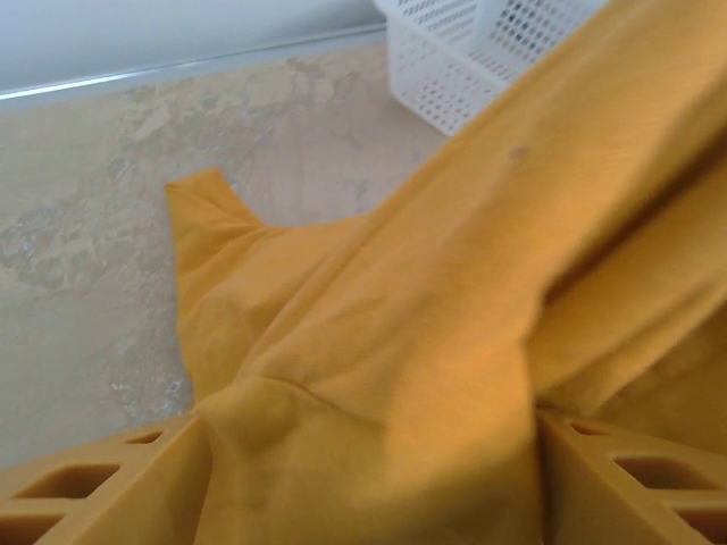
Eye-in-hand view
Measured at the fingertips, my distance to the cloth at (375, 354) is three centimetres.
